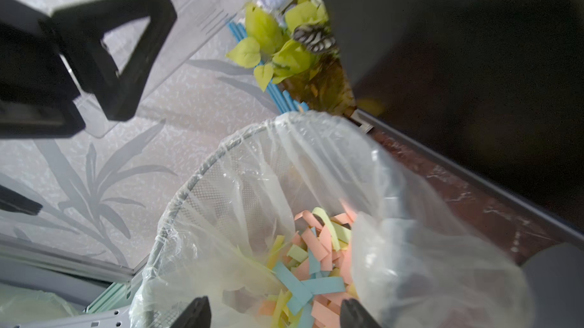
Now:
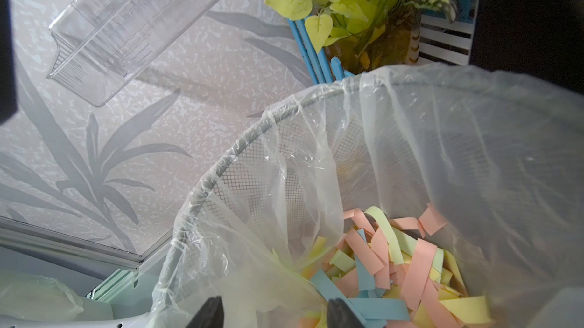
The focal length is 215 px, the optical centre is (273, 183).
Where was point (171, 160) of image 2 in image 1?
[159, 179]
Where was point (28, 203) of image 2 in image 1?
[32, 222]
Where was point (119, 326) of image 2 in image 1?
[116, 312]
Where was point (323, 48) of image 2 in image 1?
[277, 84]
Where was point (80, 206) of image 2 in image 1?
[78, 224]
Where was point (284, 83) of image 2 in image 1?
[253, 110]
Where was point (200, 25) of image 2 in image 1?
[180, 70]
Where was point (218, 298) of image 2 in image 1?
on the gripper
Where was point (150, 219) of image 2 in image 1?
[141, 233]
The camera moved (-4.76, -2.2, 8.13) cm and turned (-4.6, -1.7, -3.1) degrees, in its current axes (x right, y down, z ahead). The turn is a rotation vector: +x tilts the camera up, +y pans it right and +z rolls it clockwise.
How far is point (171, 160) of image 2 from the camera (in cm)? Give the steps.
Match in image 1: (159, 179)
Lens distortion: small
Corrected for the turn = (159, 179) rotated by (4.6, 1.7, 3.1) degrees = (167, 156)
Disparity in x = 167 - 171 = -4 px, too small to triangulate
Estimated depth ≈ 48.6 cm
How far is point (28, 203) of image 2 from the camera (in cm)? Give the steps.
Match in image 1: (32, 222)
Lens distortion: small
Corrected for the turn = (32, 222) rotated by (4.6, 1.7, 3.1) degrees = (47, 191)
Disparity in x = 47 - 28 = 19 px
Pixels from centre = 47 - 273 = -226 px
Depth = (focal length × move right - pixels from centre × move ahead) / disparity = (215 × (-4.76) - (-226) × 8.13) / 19 = (-1023.4 - (-1837.38)) / 19 = 813.98 / 19 = 42.8 cm
